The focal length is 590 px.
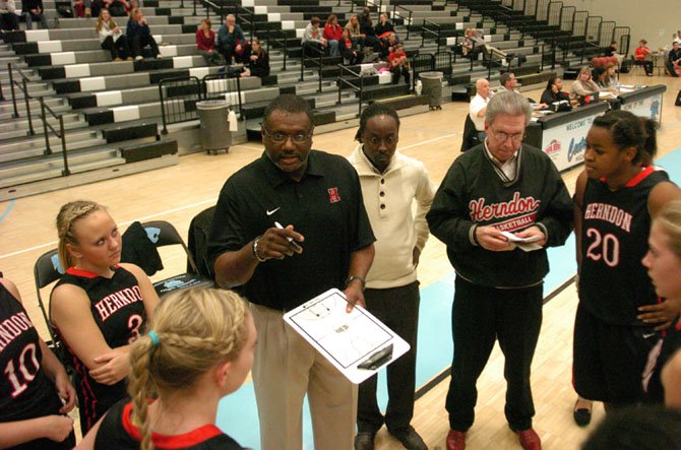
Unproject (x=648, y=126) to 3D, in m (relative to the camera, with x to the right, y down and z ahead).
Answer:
(1.41, -0.45, 2.69)

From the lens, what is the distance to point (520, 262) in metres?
2.77

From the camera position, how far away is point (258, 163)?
238cm

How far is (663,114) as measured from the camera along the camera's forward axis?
14.0 metres

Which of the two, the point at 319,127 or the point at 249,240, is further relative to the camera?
the point at 319,127

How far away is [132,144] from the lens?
9.95 meters

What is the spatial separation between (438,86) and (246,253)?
13985 millimetres

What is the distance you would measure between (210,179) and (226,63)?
5207 millimetres

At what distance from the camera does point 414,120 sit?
13.9 metres

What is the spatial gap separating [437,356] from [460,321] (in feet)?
3.86

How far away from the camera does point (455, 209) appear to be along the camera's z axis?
2.83 metres

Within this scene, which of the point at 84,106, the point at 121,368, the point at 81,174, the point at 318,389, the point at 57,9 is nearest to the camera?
the point at 121,368

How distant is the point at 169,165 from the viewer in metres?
9.96

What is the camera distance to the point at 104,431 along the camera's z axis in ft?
4.66

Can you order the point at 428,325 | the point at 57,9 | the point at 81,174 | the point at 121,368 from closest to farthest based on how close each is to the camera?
the point at 121,368 → the point at 428,325 → the point at 81,174 → the point at 57,9

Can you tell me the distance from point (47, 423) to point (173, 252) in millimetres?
4162

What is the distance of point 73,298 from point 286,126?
1.02 metres

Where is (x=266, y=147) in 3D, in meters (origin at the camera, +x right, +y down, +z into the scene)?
(-0.29, -0.31, 2.34)

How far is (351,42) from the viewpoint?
16.2 meters

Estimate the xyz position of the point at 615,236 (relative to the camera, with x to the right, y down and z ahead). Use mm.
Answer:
(1199, 49, 2576)

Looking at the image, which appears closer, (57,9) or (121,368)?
(121,368)

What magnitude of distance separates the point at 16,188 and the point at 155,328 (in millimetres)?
8100

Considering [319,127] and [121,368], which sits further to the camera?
[319,127]
